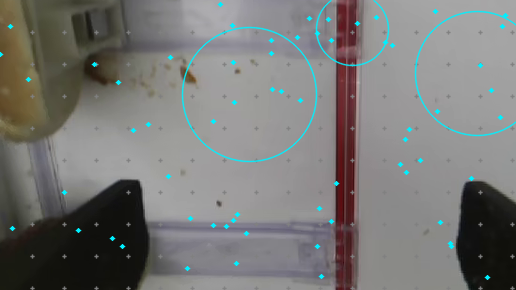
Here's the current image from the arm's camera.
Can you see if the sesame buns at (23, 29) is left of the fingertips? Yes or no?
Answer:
yes
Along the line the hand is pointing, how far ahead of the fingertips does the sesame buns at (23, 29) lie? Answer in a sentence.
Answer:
Only counting the approach direction, the sesame buns at (23, 29) is forward of the fingertip plane by 4.8 cm.
